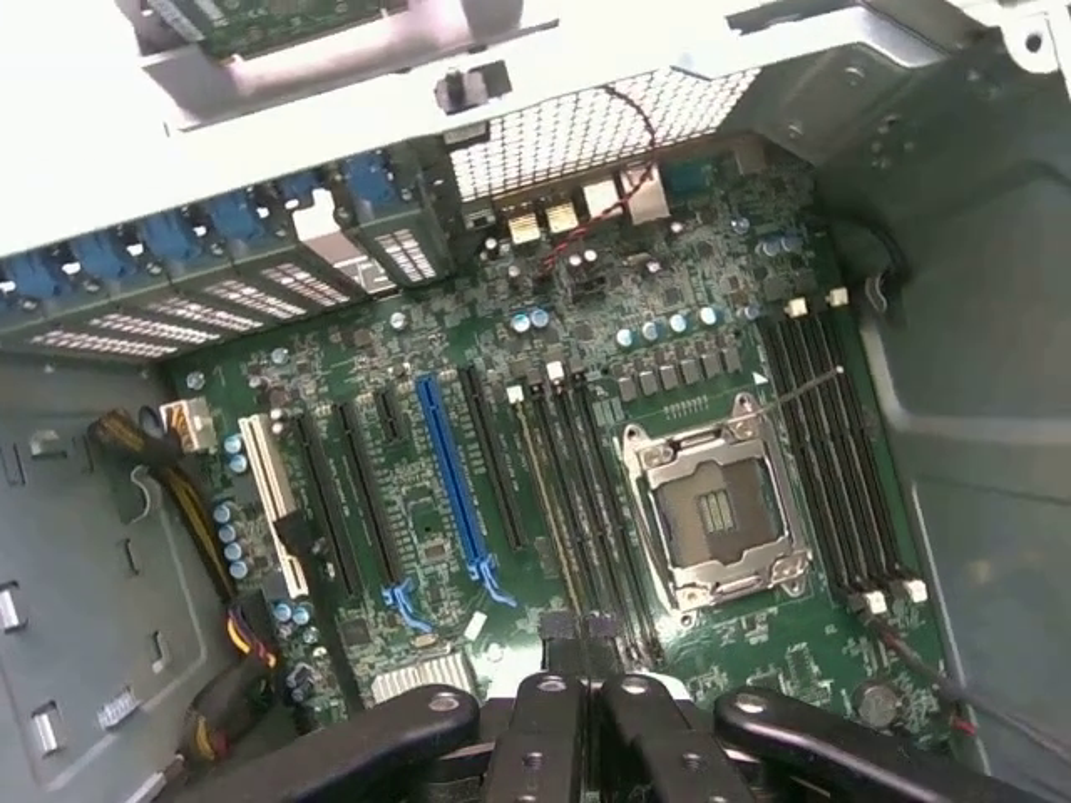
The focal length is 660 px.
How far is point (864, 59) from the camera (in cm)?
19.5
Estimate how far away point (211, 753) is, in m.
0.245
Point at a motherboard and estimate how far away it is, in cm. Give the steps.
Pixel: (614, 427)
Endpoints: (271, 610), (880, 427)
Span in pixels = sqrt((880 - 271)^2 + (610 - 427)^2) = 636 px
Actual span ≈ 30.5 cm
Distance from the camera = focal length * actual span / span in pixels = 660 * 30.5 / 636 = 31.7 cm
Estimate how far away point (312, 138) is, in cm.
16.3
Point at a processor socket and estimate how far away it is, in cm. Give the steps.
Pixel: (720, 519)
Endpoints: (694, 430), (738, 595)
Span in pixels = sqrt((738 - 694)^2 + (595 - 430)^2) = 171 px
Actual span ≈ 8.2 cm
Distance from the camera = focal length * actual span / span in pixels = 660 * 8.2 / 171 = 31.6 cm
